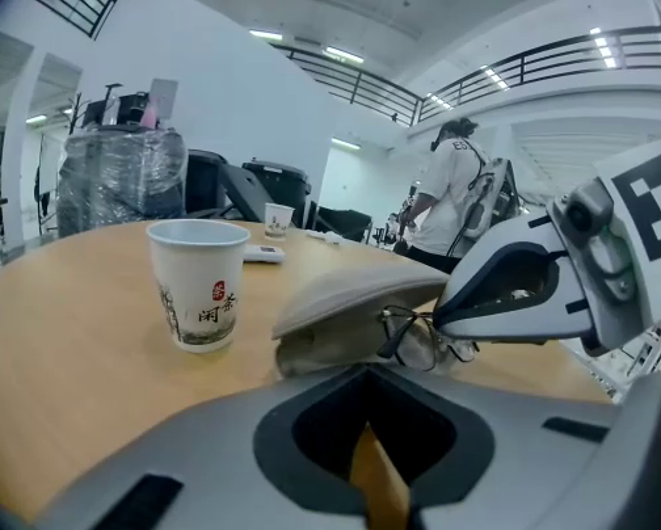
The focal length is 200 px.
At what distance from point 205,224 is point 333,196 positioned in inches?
186.74

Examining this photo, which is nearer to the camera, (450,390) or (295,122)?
(450,390)

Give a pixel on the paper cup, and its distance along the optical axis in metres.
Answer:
(201, 284), 0.114 metres

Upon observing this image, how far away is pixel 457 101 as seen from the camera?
2506 millimetres

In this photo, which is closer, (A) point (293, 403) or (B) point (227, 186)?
(A) point (293, 403)

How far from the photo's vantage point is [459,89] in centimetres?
234.3

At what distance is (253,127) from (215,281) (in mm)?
2369

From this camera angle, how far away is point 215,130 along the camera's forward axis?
1.717m

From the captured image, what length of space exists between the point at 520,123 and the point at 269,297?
9.343ft

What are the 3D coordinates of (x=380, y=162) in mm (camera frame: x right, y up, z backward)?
(1194, 2576, -4472)

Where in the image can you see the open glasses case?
(360, 302)

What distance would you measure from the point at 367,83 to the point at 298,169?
10.941 ft

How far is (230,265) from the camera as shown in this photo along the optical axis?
12.6 cm

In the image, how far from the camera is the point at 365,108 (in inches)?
123.19

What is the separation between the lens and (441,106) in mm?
2892

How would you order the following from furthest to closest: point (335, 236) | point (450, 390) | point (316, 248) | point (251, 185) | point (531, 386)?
point (251, 185), point (335, 236), point (316, 248), point (531, 386), point (450, 390)

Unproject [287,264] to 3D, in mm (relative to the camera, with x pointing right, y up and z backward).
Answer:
(-78, 1, -364)

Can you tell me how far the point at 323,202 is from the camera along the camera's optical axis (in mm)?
4625

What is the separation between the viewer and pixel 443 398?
0.059 meters
